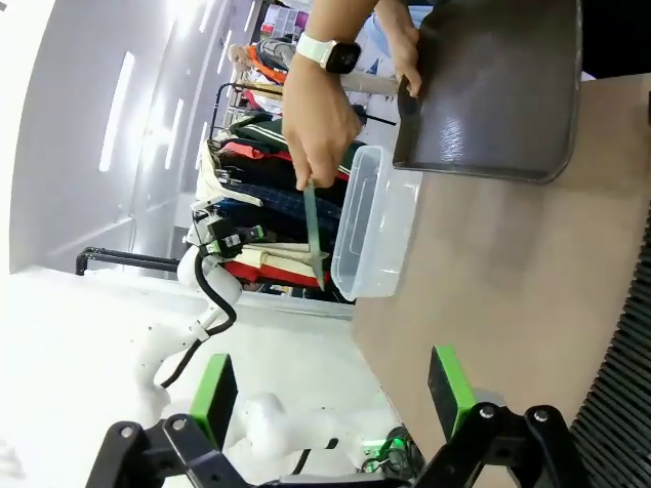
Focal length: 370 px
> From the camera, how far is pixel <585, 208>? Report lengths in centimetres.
It's roughly 32.5 cm from the lens.
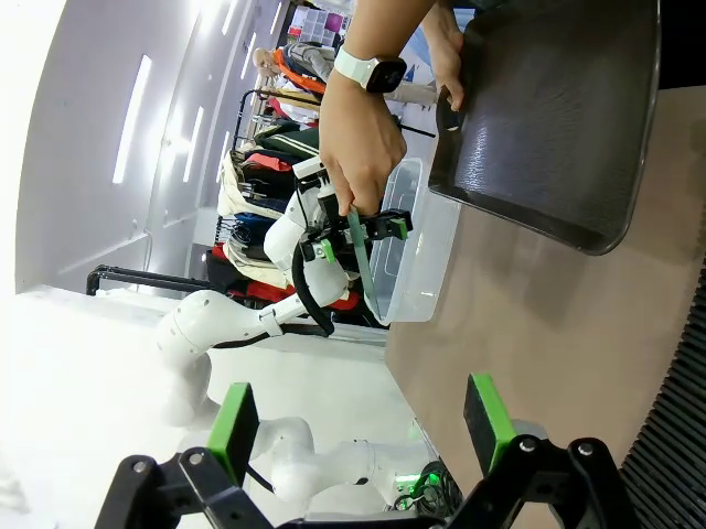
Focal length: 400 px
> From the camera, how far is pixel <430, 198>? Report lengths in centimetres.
It's roughly 69.6 cm from the lens.
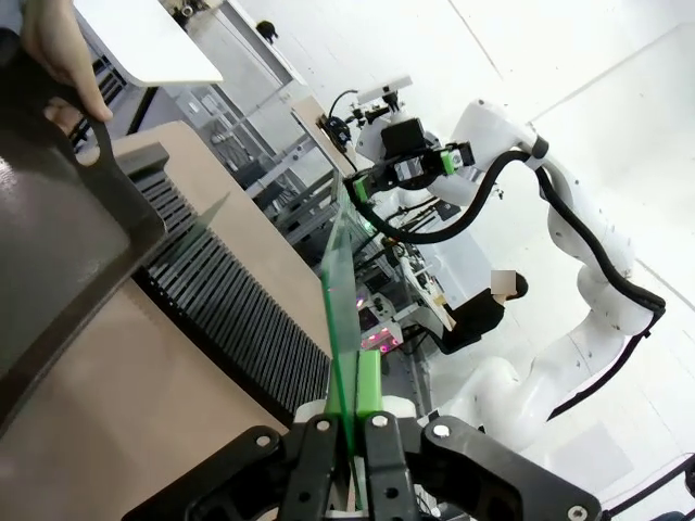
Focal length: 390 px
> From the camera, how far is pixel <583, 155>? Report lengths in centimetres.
It's roughly 382.6 cm from the lens.
